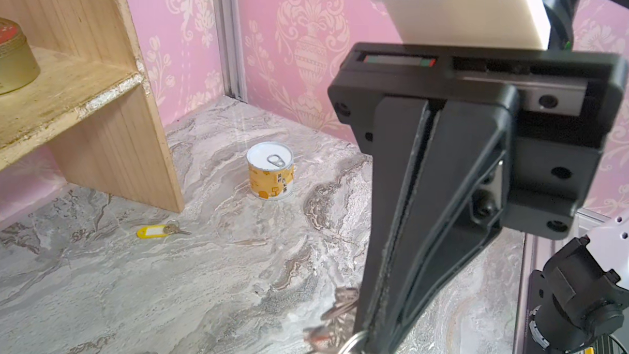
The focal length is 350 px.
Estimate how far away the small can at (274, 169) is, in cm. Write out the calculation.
Actual size: about 7.1 cm
Edge pixels: (250, 173), (294, 167)
Apparent size = sqrt((294 - 250)^2 + (173 - 167)^2) = 44 px
Distance from the camera = focal length * actual size / apparent size = 350 * 7.1 / 44 = 56.5 cm
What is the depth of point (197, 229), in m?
0.538
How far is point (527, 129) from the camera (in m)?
0.126
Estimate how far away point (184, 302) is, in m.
0.452
